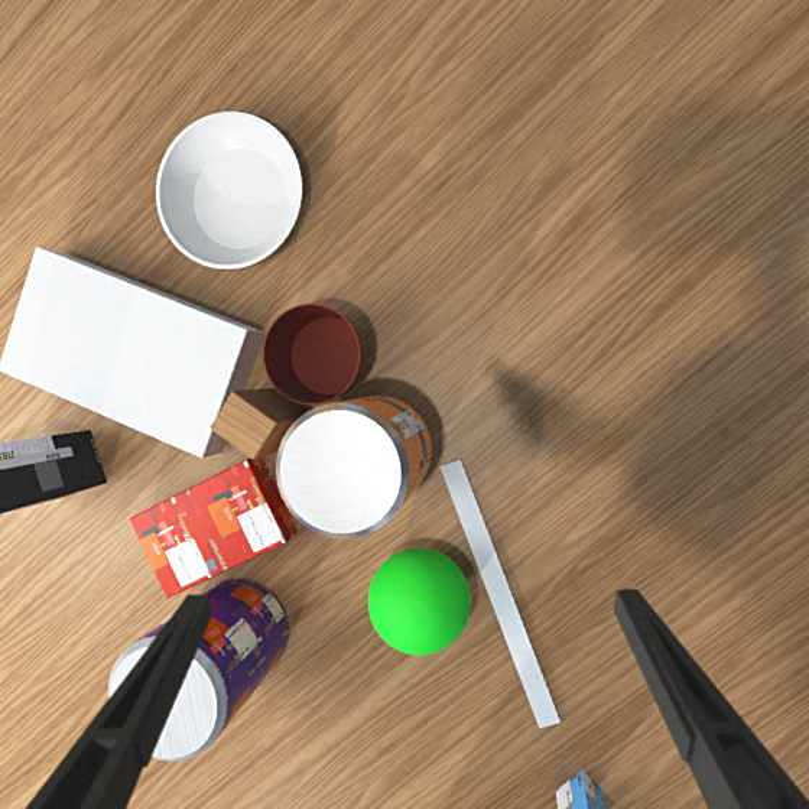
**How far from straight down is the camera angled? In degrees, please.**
10°

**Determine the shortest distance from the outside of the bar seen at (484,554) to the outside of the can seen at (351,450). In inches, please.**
0.3in

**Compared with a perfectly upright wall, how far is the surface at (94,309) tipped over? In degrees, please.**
90°

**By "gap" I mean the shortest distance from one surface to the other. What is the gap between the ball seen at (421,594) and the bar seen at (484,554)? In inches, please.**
0.6in

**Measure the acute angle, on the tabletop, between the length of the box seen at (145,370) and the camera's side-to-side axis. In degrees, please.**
21°

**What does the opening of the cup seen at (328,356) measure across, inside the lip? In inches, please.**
2.4in

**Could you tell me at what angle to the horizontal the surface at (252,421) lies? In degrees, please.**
0°

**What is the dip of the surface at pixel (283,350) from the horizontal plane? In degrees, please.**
80°

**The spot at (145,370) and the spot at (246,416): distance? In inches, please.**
4.1in

